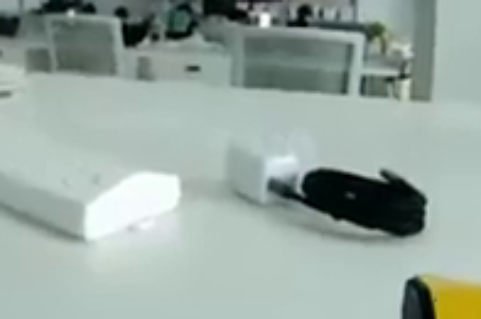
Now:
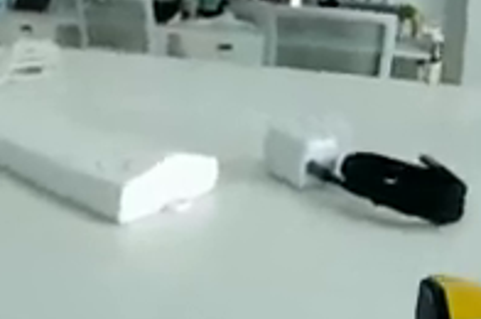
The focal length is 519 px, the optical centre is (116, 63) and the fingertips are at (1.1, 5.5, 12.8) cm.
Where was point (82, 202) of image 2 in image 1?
[47, 221]
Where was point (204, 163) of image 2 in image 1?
[167, 181]
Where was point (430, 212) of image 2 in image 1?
[391, 225]
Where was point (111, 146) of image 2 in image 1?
[79, 164]
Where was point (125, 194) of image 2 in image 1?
[89, 213]
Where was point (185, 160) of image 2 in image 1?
[147, 179]
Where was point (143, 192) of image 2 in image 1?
[106, 211]
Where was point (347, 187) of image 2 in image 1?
[308, 203]
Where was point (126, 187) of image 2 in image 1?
[89, 206]
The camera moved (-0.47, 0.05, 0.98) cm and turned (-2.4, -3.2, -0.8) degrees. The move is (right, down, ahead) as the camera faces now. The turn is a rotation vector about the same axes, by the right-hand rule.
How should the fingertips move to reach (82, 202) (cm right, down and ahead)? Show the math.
Match in image 1: (47, 221)
Lens distortion: small
Corrected for the turn = (47, 221) rotated by (2.4, 3.2, 0.8) degrees = (75, 196)
Shift in x = 75 − 82 = -7 px, too small to triangulate
Estimated depth ≈ 30.3 cm
Right of the camera ≈ -2.1 cm
Down from the camera ≈ 8.4 cm
Offset = (right, down, depth) − fingertips = (-2.1, 8.4, 30.3) − (1.1, 5.5, 12.8) = (-3.2, 2.9, 17.5) cm
Would closing now pinch that exact spot? no
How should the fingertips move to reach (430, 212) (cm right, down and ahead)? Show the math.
Match in image 1: (391, 225)
Lens distortion: too large to triangulate
Estimated depth ≈ 27.3 cm
Right of the camera ≈ 19.7 cm
Down from the camera ≈ 9.4 cm
Offset = (right, down, depth) − fingertips = (19.7, 9.4, 27.3) − (1.1, 5.5, 12.8) = (18.6, 3.9, 14.5) cm
Would closing now pinch that exact spot? no
